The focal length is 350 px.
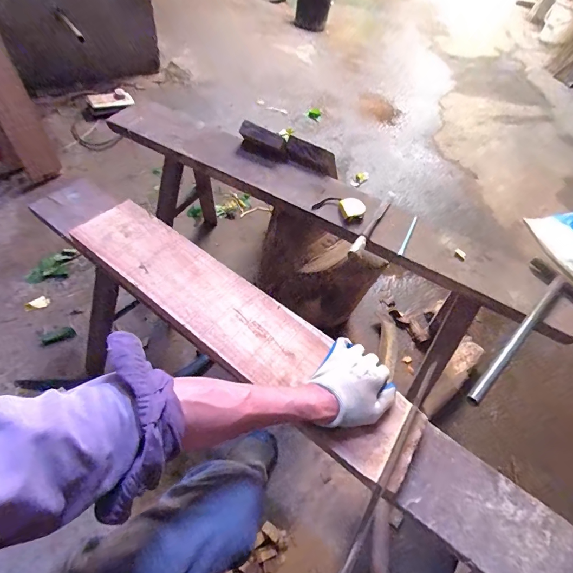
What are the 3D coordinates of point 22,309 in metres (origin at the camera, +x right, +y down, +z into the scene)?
(-0.836, 0.073, 1.118)

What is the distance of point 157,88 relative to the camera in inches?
76.65

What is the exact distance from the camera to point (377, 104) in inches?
86.15

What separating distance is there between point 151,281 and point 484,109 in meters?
2.577

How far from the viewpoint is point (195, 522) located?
1.345 feet

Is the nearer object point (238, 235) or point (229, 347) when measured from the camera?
point (229, 347)

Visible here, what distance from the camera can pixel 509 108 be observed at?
2286 millimetres

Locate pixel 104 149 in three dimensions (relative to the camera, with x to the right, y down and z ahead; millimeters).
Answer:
(-762, -572, 1477)

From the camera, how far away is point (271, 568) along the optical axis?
2.586ft

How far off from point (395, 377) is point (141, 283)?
0.823m

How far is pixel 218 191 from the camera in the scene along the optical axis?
149.3 cm

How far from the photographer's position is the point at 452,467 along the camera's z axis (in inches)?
20.50

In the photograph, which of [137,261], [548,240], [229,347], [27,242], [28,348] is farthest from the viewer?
[548,240]

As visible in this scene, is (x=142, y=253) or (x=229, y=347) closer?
(x=229, y=347)

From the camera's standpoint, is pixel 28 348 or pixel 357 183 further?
pixel 357 183

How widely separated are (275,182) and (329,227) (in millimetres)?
173

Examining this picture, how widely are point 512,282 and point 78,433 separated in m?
0.808

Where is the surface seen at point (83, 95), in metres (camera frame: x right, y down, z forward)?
(-0.937, -0.880, 1.627)

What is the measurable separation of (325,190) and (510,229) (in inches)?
48.57

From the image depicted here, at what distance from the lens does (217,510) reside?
0.416 meters

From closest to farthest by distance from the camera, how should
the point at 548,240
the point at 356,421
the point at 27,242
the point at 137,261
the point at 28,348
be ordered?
the point at 356,421, the point at 137,261, the point at 28,348, the point at 27,242, the point at 548,240

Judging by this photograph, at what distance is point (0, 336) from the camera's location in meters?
1.063

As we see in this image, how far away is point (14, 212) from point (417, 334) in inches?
57.29
